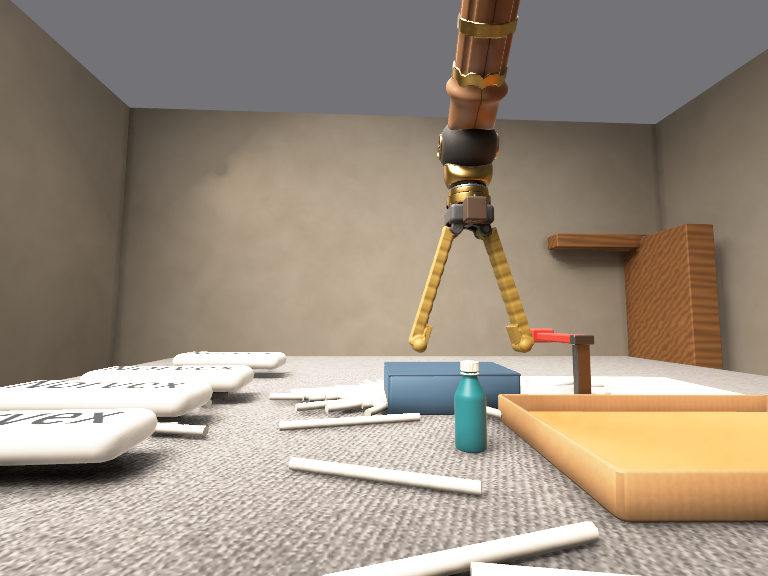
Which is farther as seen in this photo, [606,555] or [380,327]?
[380,327]

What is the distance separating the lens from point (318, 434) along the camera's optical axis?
63.9cm

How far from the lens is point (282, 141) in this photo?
250.0cm

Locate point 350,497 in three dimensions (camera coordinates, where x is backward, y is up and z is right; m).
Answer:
(-0.414, -0.231, -0.037)

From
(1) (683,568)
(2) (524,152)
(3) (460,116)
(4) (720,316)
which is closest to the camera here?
(1) (683,568)

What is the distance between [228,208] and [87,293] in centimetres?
91.8

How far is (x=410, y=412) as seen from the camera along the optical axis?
767mm

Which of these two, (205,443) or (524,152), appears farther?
(524,152)

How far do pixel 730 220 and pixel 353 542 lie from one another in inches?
106.73

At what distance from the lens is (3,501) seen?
401mm

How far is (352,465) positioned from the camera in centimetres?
46.4

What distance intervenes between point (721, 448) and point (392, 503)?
1.491 feet

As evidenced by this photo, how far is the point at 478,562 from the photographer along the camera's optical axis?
11.11 inches

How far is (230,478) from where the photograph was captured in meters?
0.46

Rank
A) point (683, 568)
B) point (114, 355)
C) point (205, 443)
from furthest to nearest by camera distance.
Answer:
point (114, 355), point (205, 443), point (683, 568)

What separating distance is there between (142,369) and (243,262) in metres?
1.62

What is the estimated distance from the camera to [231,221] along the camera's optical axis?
2.44m

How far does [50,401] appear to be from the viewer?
0.63 metres

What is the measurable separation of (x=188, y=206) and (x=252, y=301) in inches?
29.53

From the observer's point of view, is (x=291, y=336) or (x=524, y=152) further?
(x=524, y=152)

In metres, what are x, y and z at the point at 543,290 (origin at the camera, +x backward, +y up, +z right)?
(-2.506, -0.017, 1.068)

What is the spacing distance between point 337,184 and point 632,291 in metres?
2.07

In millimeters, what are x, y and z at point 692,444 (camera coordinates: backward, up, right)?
(-517, -216, 426)
